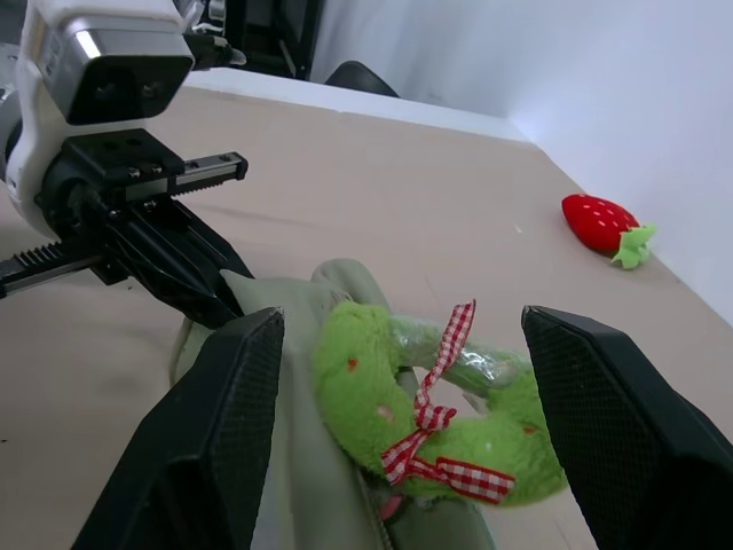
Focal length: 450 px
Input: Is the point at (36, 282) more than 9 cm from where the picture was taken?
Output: yes
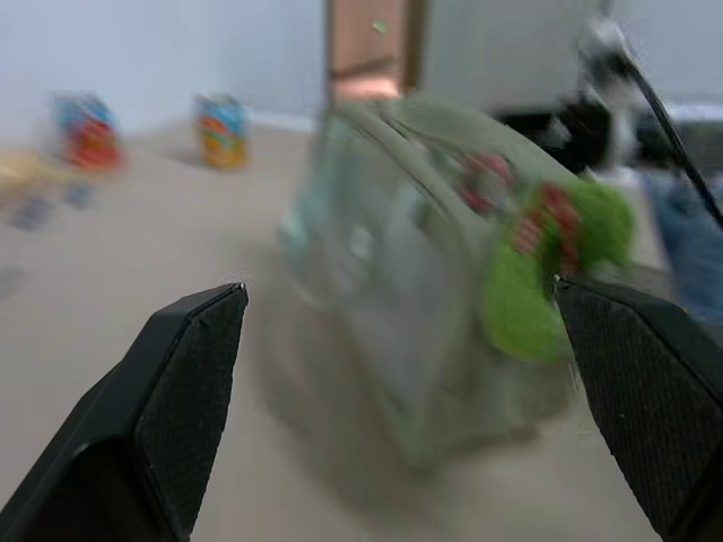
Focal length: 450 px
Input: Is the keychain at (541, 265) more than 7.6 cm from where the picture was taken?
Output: yes
